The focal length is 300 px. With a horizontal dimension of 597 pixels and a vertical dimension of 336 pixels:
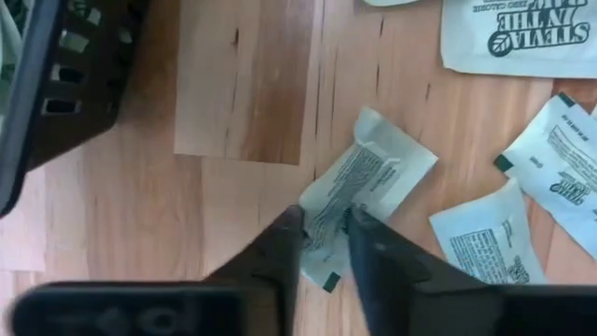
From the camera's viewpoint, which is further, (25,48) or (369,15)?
(369,15)

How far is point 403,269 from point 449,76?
0.243 ft

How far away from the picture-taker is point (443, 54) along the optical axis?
104mm

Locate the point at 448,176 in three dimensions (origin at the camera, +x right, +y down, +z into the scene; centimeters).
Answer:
(5.4, 0.2, 11.0)

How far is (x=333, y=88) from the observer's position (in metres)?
0.104

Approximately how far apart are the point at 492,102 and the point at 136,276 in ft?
0.473

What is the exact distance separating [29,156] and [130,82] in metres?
0.055

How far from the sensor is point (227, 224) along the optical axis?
0.110 meters

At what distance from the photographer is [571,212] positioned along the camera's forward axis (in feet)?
0.369

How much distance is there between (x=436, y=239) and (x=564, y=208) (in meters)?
0.049

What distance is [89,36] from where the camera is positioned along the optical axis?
0.233 feet

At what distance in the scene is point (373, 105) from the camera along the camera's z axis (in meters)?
0.106

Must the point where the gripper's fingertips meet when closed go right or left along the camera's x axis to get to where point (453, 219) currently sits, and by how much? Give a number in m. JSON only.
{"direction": "right", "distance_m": 0.047}

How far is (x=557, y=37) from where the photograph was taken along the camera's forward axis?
0.103m

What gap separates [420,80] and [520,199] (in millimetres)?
59

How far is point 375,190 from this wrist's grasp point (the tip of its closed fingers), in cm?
2.1

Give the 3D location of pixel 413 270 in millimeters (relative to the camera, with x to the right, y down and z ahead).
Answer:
(24, 21, 64)

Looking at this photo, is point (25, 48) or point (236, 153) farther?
point (236, 153)

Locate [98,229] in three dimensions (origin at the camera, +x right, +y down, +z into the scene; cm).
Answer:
(-7.3, 2.1, 10.8)

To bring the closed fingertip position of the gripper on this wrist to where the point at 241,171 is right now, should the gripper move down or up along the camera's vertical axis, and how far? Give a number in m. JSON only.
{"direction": "up", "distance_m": 0.019}

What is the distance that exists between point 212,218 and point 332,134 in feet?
0.173

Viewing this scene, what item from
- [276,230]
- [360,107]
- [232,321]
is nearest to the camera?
[232,321]

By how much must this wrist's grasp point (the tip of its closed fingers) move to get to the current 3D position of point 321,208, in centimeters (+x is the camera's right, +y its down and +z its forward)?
(-0.3, -0.5, 0.0)

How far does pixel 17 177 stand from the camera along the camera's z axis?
53 millimetres

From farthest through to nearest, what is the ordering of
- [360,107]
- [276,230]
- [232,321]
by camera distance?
[360,107] → [276,230] → [232,321]

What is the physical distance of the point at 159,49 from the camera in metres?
0.100

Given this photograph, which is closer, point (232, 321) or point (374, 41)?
point (232, 321)
